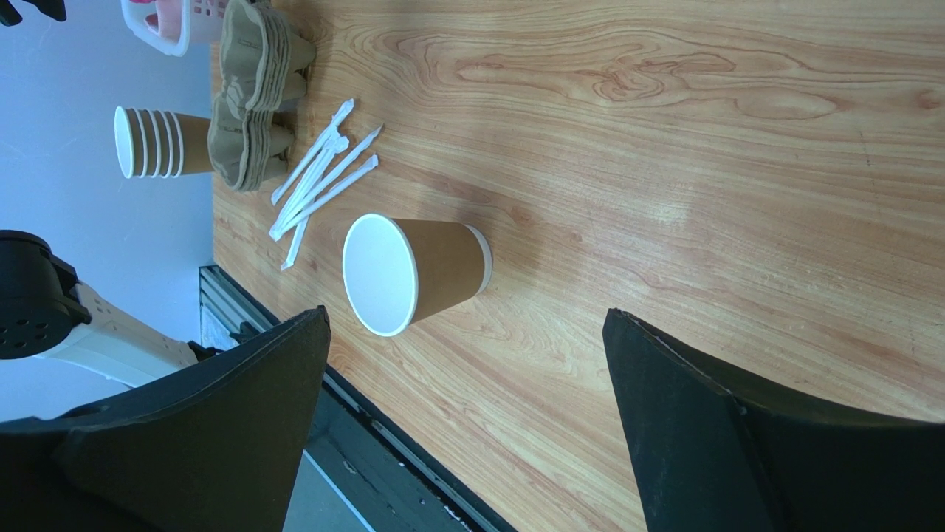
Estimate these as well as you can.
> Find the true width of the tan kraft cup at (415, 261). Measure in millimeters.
75 mm
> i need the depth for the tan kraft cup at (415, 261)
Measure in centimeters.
Its depth is about 31.3 cm.
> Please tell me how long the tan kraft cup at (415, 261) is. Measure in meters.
About 0.112 m.
